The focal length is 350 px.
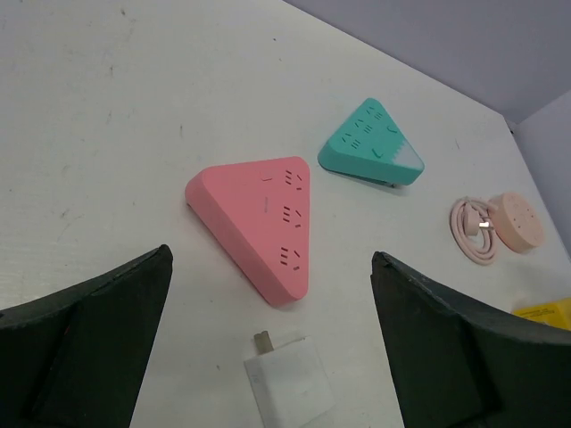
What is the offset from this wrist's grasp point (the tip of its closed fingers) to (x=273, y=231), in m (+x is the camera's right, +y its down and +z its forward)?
(-0.003, -0.005, 0.151)

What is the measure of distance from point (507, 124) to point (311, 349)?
0.783 metres

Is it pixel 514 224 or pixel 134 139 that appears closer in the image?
pixel 134 139

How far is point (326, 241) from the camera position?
37.5cm

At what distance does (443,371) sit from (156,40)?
1.368ft

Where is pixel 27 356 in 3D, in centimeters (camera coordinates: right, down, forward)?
(-4.9, 2.7, 6.6)

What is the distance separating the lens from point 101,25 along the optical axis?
0.353 m

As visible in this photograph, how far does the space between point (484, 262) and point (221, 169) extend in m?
0.410

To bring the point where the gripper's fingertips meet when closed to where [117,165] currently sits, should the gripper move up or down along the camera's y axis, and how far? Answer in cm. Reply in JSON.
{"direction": "up", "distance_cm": 6.1}

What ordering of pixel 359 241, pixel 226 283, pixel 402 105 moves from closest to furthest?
pixel 226 283, pixel 359 241, pixel 402 105

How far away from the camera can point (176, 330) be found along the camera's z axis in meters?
0.263

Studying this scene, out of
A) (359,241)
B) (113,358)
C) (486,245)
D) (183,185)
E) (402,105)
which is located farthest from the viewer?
(402,105)

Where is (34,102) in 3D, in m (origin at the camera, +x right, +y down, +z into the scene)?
(-0.206, -0.094, 0.285)

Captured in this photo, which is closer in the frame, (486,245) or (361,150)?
(361,150)

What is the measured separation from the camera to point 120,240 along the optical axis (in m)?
0.272

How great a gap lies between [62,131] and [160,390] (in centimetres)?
21.9

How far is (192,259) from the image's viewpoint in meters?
0.293

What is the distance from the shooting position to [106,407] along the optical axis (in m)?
0.096

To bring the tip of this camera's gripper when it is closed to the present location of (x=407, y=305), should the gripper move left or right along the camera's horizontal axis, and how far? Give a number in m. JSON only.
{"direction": "right", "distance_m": 0.044}

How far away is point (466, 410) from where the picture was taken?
74mm

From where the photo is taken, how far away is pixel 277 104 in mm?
432

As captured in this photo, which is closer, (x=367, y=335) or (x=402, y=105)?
(x=367, y=335)

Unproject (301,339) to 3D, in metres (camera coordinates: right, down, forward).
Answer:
(0.014, 0.100, 0.282)

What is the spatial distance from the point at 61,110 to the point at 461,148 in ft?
2.015

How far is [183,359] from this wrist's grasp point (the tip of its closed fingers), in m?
0.155

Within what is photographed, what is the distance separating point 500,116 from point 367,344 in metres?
0.718

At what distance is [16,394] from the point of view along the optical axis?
0.065 meters
